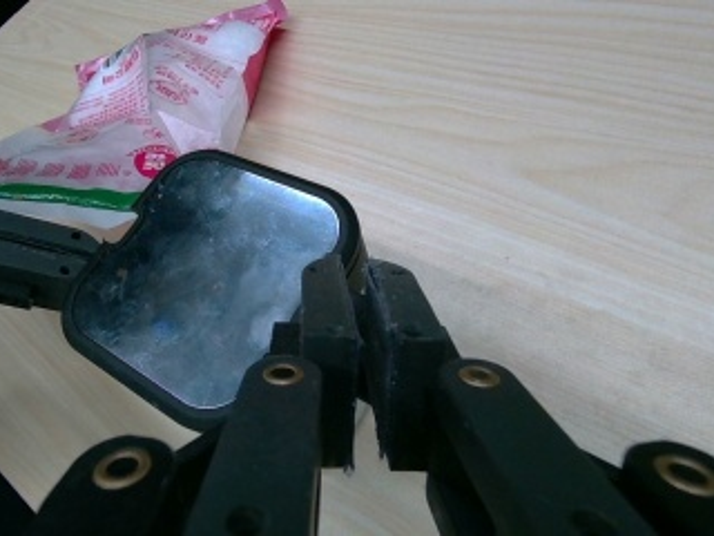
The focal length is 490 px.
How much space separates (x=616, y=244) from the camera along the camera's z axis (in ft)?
0.681

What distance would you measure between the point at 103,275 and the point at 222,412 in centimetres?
5.8

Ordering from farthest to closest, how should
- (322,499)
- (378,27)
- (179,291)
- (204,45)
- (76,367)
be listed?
(378,27), (204,45), (76,367), (322,499), (179,291)

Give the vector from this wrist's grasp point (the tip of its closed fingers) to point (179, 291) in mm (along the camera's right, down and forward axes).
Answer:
(-42, -1, 3)

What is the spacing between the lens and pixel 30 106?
0.353m

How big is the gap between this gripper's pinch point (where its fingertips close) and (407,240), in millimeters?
119

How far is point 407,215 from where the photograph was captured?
234mm

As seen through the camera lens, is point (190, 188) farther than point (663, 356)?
No

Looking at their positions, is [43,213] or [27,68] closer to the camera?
[43,213]

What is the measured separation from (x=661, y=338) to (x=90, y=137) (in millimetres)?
267

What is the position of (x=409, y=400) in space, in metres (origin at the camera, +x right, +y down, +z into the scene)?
(0.008, 0.020, 0.076)

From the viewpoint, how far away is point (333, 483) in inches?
7.17

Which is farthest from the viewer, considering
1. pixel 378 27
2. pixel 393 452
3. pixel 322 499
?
pixel 378 27

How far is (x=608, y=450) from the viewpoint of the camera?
0.172m

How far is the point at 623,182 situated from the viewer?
221mm

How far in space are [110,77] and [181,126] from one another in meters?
0.115

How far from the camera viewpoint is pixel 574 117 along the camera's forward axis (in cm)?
24.3

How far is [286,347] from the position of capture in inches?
3.33

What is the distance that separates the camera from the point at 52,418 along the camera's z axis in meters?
0.219

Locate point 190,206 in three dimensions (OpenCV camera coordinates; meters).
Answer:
(-0.047, -0.017, 0.133)

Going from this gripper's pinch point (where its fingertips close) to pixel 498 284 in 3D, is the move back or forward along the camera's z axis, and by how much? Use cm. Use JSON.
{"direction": "forward", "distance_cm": 9.6}

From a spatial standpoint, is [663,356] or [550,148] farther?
[550,148]

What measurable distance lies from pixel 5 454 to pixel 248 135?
8.23 inches

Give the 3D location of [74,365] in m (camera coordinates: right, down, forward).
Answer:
(-0.142, 0.049, 0.231)

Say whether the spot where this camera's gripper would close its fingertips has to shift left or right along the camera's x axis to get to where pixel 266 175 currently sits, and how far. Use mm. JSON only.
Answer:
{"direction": "left", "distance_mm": 23}

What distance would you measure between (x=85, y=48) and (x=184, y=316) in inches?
14.78

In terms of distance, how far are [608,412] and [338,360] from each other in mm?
143
